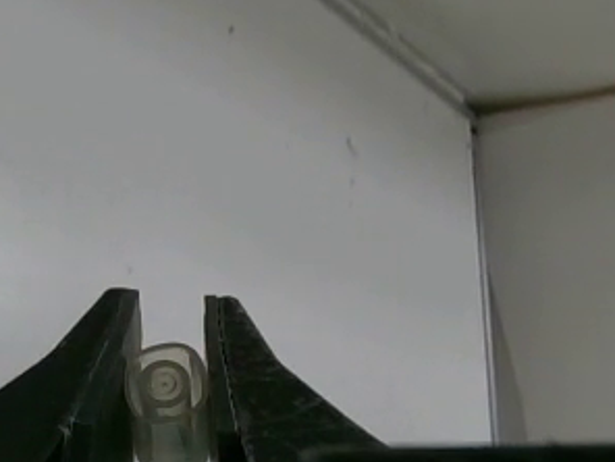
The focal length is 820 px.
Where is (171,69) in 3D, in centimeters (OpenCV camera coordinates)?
(-8.8, -10.3, 51.4)

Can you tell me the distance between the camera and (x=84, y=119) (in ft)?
1.454

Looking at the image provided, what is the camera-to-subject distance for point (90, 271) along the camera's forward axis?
430 millimetres

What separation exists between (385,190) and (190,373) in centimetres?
62.7

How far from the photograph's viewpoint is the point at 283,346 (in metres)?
0.569

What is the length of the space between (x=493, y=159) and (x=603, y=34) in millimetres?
212

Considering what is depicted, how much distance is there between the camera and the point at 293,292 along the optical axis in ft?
1.939

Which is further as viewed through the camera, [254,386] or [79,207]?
[79,207]

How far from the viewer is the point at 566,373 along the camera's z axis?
911 mm

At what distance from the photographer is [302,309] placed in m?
0.595

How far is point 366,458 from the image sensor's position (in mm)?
35

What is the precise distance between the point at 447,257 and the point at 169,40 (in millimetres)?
412

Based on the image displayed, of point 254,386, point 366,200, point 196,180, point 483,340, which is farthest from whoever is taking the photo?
point 483,340

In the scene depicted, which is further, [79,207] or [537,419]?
[537,419]

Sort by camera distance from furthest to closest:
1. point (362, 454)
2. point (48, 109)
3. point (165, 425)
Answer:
point (48, 109)
point (165, 425)
point (362, 454)

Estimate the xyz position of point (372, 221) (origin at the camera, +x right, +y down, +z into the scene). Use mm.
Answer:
(54, -8, 711)

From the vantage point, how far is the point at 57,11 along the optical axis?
1.442ft

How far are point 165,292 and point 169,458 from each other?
0.360 m

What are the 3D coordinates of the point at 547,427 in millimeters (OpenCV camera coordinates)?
(252, 209, 904)

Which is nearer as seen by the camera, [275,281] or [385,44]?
[275,281]

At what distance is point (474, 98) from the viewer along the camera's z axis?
991 millimetres

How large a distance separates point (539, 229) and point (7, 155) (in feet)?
2.298

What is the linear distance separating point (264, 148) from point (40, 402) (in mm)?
507
